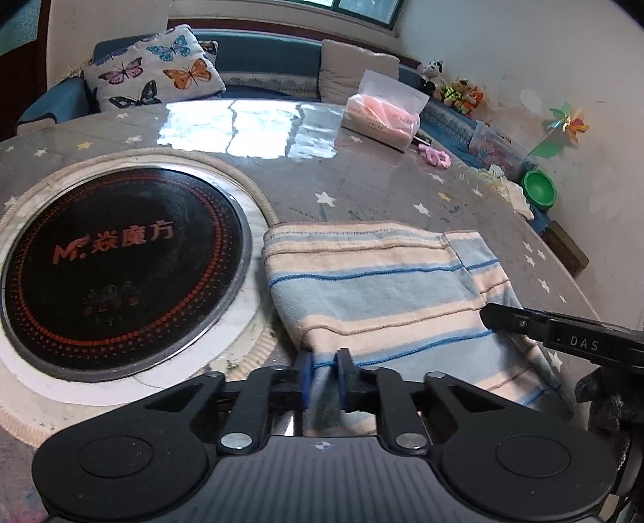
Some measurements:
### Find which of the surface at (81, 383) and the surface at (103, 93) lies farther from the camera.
The surface at (103, 93).

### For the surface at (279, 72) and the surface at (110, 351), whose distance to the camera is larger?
The surface at (279, 72).

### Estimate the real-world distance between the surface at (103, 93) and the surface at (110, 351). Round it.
140 cm.

